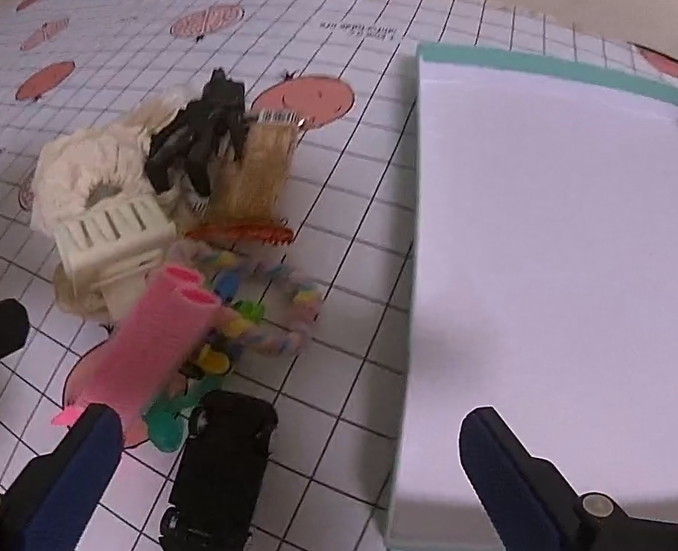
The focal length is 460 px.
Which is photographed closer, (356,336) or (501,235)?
(356,336)

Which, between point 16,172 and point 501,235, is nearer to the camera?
point 501,235

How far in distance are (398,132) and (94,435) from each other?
249mm

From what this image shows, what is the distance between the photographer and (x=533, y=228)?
0.768 feet

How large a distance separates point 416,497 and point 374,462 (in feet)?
0.077

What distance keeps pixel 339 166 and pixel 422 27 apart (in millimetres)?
181

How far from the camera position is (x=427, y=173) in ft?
0.842

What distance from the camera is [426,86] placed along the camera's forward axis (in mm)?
296

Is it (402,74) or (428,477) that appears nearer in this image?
(428,477)

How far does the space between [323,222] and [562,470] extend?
17.3 cm

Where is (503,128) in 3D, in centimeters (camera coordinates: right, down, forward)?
(10.8, -9.4, 27.3)

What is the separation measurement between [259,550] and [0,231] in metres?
0.278

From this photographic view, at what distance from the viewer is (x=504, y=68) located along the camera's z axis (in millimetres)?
284

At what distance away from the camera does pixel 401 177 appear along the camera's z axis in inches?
10.24

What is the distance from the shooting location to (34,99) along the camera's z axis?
1.153 feet

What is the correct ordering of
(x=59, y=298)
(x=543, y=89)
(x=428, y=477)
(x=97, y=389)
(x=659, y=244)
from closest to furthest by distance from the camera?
(x=97, y=389) < (x=428, y=477) < (x=59, y=298) < (x=659, y=244) < (x=543, y=89)

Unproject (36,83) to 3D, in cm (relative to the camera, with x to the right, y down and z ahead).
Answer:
(-30.6, -20.3, 36.8)

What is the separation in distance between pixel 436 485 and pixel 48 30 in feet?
2.075

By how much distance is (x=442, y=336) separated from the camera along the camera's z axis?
207mm

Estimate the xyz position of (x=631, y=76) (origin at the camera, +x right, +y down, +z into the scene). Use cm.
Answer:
(22.0, -14.5, 26.5)

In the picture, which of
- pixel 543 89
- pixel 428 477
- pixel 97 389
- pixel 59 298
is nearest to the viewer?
pixel 97 389

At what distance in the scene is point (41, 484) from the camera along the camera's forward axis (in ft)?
0.211

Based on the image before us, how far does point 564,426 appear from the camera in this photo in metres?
0.181
